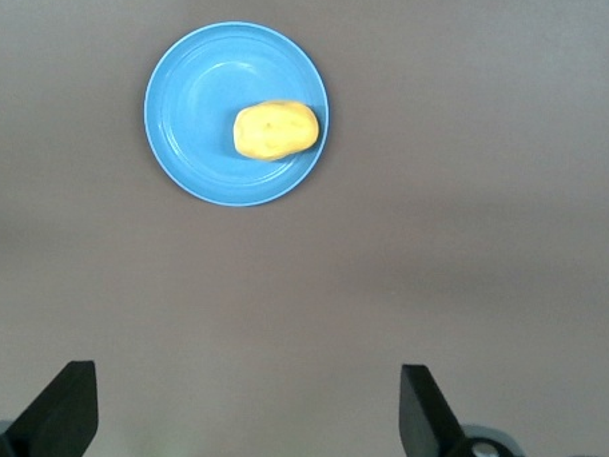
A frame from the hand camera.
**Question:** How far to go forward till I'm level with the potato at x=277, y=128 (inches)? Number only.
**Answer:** 15.2

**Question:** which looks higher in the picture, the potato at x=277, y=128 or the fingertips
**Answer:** the potato at x=277, y=128

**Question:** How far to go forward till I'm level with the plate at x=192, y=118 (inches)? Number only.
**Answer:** 17.0

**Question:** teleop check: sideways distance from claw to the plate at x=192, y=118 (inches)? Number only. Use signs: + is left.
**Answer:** +3.6

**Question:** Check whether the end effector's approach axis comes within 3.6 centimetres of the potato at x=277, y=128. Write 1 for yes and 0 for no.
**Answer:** 0

